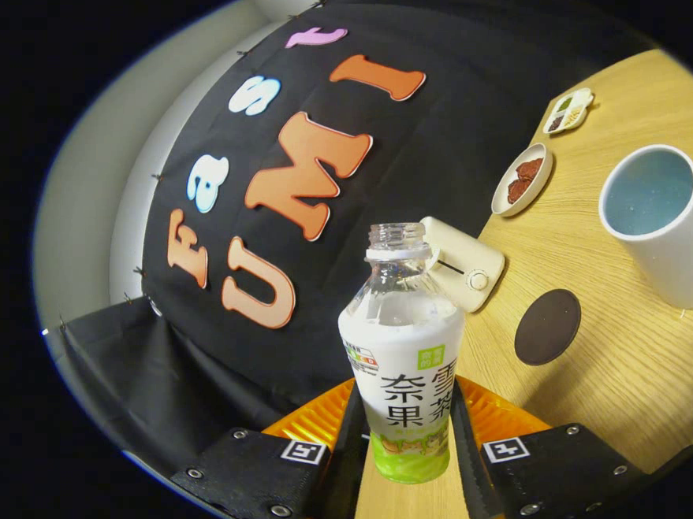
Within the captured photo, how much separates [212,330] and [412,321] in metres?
1.029

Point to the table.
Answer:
[629, 373]

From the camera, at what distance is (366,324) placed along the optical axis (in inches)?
3.84

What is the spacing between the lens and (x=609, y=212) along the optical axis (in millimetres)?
88

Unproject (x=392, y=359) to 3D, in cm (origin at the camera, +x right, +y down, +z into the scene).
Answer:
(1.6, 4.4, 9.2)

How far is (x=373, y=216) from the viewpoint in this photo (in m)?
0.665

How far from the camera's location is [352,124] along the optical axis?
0.642m

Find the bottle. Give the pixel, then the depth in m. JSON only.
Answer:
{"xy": [404, 350], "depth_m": 0.089}

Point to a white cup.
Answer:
(665, 224)

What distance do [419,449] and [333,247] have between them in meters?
0.629

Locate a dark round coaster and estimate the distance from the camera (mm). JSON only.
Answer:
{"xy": [547, 326], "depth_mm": 185}

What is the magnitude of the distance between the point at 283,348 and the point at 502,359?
0.742 m

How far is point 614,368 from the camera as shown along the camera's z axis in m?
0.084

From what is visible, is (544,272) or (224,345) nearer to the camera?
(544,272)

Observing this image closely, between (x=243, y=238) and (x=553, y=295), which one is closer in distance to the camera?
(x=553, y=295)

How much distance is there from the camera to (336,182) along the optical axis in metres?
0.677

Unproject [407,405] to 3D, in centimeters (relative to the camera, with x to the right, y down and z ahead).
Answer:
(2.4, 7.6, 9.7)

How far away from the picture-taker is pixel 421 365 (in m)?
0.091

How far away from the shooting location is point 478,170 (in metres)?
0.574

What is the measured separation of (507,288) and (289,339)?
697mm

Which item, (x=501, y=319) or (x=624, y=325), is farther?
(x=501, y=319)

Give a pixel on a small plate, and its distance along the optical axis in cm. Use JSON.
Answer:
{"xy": [522, 179], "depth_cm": 41.8}
